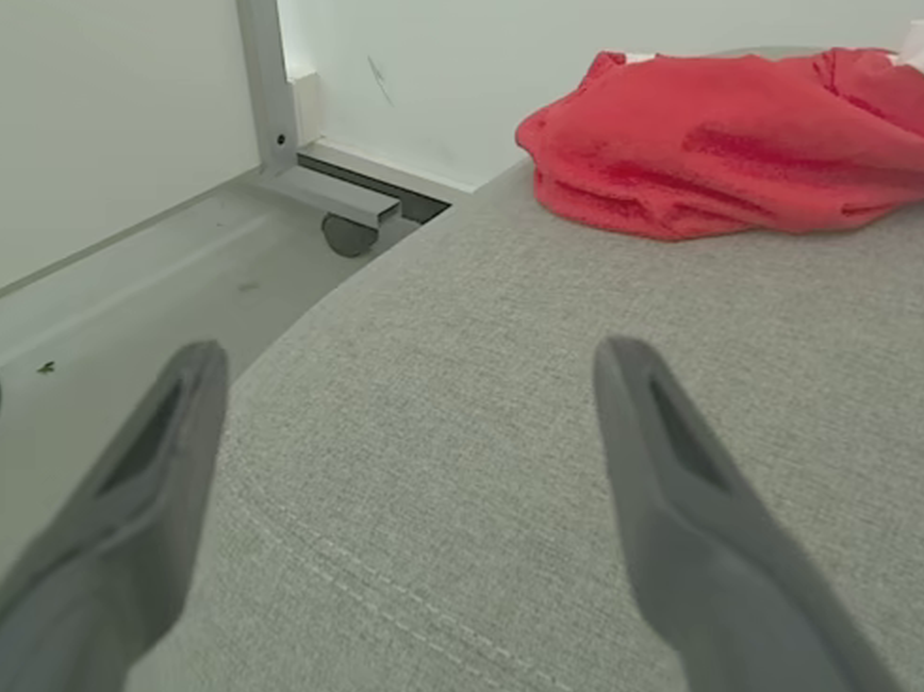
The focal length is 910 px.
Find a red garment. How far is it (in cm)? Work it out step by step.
Location: (694, 146)
Endpoints: (783, 60), (785, 231)
Apparent size = √((785 - 783)² + (231 - 60)²) = 171 px
Physical size ≈ 6.4 cm
Depth = focal length · physical size / apparent size = 910 · 6.4 / 171 = 34.1 cm
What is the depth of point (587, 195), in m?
0.390
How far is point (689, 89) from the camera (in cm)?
35.5
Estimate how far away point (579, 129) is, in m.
0.382
